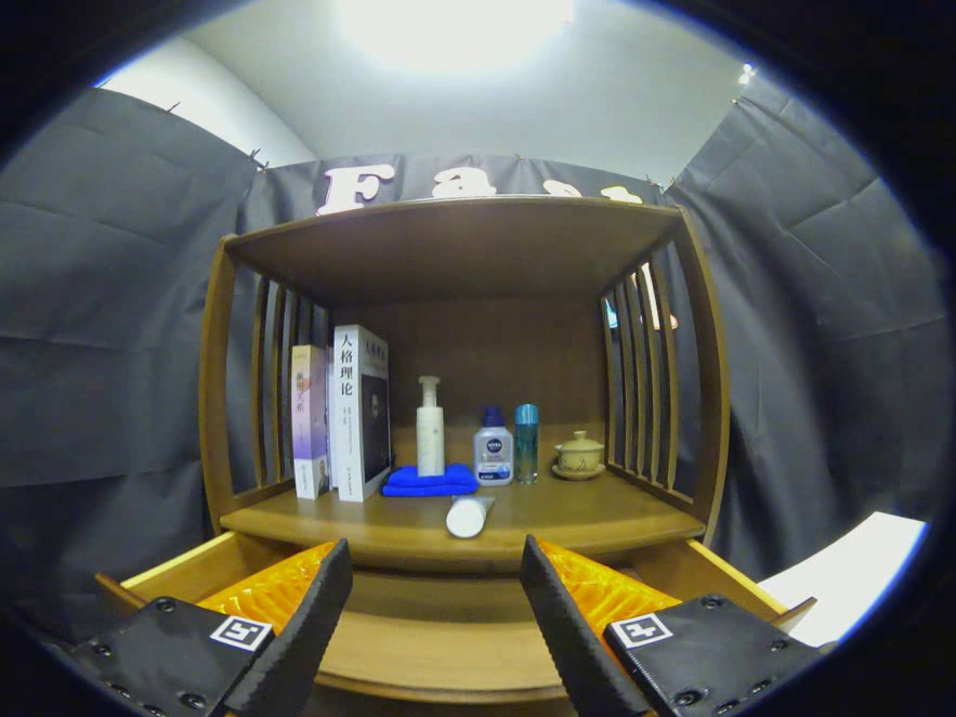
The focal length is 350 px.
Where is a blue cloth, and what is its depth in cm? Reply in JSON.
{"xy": [455, 483], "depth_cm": 47.7}
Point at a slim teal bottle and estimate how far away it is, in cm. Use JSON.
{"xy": [526, 413], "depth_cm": 52.3}
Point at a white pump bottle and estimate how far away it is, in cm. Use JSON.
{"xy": [430, 413], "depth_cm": 53.8}
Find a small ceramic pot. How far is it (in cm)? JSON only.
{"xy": [579, 453], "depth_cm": 50.7}
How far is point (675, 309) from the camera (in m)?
1.020
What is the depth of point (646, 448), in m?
0.451
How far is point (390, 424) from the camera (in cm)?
64.1
